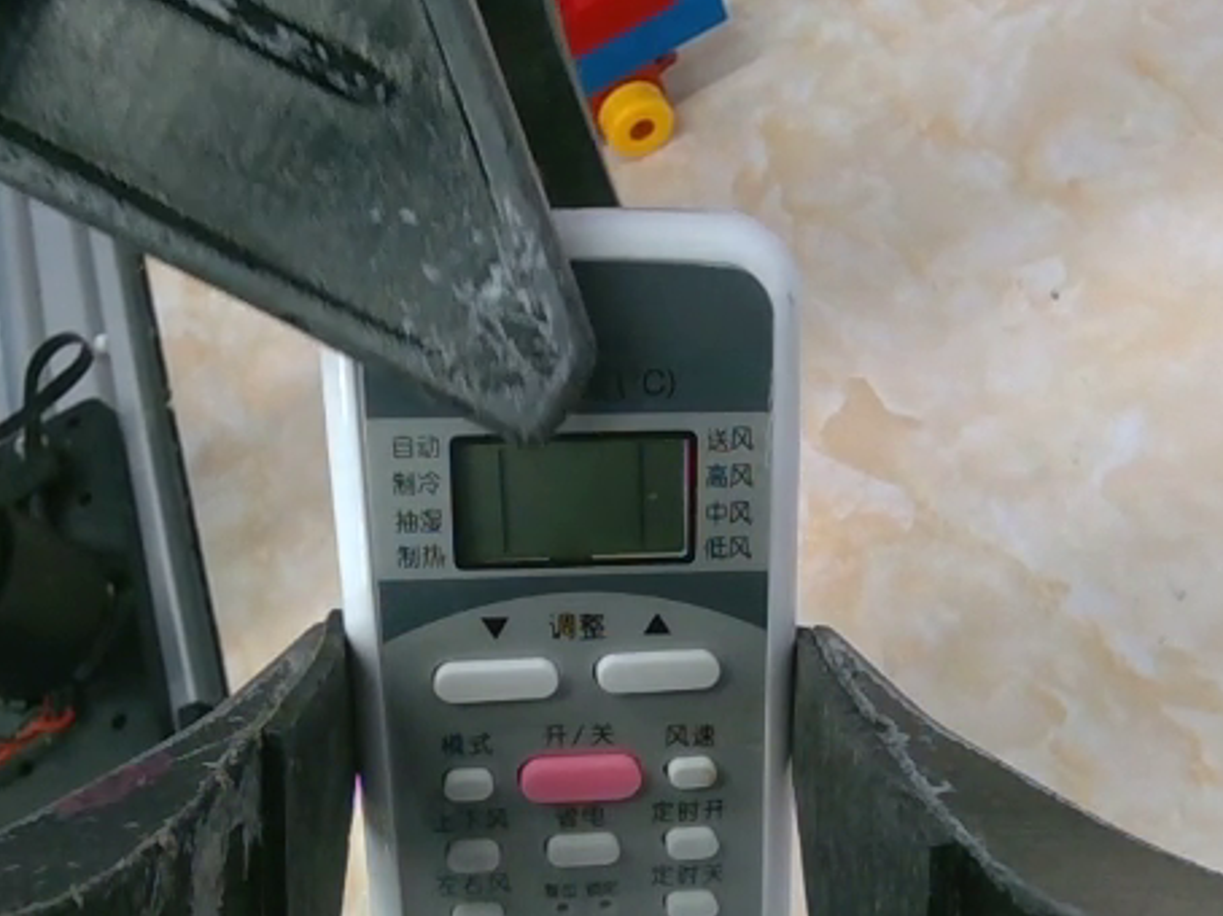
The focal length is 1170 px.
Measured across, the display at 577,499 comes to 0.014 meters.
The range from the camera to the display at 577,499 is 0.128 meters.
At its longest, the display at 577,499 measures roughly 0.026 meters.
